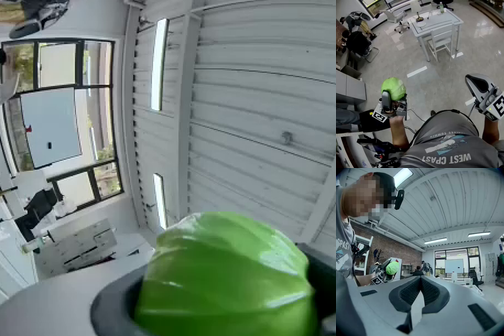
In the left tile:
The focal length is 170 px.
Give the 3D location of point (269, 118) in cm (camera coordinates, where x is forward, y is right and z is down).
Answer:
(137.4, 95.0, -50.5)

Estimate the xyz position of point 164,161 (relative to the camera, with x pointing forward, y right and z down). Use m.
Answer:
(3.168, -0.063, -0.120)

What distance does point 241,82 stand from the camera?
1.51m

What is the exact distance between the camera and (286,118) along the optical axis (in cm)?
122.6

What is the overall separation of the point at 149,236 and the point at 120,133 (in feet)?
9.45

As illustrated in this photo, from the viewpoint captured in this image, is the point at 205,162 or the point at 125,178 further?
the point at 125,178

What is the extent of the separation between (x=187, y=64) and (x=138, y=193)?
346.6 cm

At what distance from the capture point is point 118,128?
151.64 inches

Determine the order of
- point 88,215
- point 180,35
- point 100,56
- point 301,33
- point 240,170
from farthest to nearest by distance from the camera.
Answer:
point 88,215 > point 100,56 > point 180,35 > point 240,170 > point 301,33

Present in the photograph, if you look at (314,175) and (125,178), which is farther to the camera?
(125,178)

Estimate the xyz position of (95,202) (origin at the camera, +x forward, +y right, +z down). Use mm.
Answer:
(4348, -1838, 823)

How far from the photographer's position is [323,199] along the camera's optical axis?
1.07 m

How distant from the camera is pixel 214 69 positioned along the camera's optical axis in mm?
1760

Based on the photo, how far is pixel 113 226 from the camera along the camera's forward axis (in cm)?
456.8

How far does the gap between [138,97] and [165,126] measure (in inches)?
43.42

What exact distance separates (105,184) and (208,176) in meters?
2.99

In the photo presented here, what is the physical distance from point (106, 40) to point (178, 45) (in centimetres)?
191.2

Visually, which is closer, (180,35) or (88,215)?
(180,35)

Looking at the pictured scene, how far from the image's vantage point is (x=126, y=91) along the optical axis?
3.49 m

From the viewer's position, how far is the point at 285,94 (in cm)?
116.9

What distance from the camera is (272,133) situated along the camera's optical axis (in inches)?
54.68

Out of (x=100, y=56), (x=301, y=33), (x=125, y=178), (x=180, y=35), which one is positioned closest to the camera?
(x=301, y=33)

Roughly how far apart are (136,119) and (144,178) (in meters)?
1.36
